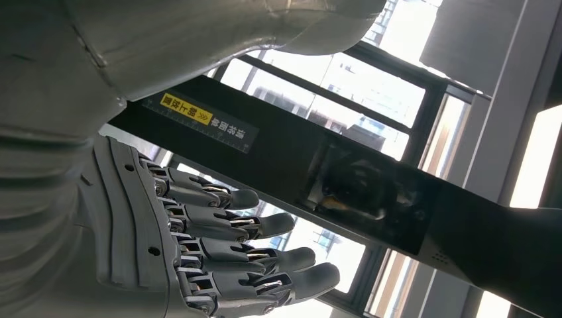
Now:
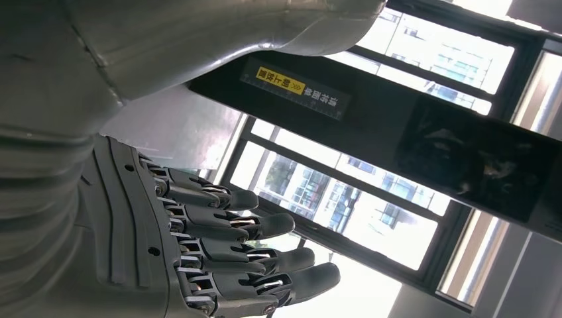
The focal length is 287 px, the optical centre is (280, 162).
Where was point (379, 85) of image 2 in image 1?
[286, 119]
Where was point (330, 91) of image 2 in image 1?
[238, 123]
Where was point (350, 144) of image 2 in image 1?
[255, 177]
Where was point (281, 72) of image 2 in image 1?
[187, 100]
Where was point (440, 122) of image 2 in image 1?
[341, 159]
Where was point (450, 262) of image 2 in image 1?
[376, 284]
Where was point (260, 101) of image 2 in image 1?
[162, 128]
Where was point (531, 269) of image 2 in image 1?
[442, 287]
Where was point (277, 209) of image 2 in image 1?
hidden
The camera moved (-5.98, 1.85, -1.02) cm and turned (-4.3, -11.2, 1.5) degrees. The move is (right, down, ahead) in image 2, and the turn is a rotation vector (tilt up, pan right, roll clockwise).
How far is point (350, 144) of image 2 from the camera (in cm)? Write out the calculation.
Match in image 1: (255, 177)
Lens distortion: small
With the camera's turn undone = (255, 177) rotated by (4.3, 11.2, -1.5) degrees = (311, 155)
Disparity in x = 311 - 350 = -39 px
Pixels from centre = 311 - 280 = 31 px
Depth = (focal length * move right - pixels from centre * move ahead) / disparity = (287 * (-5.98) - 31 * (-1.02)) / (-39) = (-1716.26 - (-31.62)) / (-39) = -1684.64 / (-39) = 43.2 cm
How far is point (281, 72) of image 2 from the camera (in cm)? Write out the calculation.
Match in image 1: (187, 100)
Lens distortion: small
With the camera's turn undone = (187, 100) rotated by (4.3, 11.2, -1.5) degrees = (243, 82)
Disparity in x = 243 - 281 = -38 px
Pixels from centre = 243 - 280 = -37 px
Depth = (focal length * move right - pixels from centre * move ahead) / disparity = (287 * (-5.98) - (-37) * (-1.02)) / (-38) = (-1716.26 - 37.74) / (-38) = -1754 / (-38) = 46.2 cm
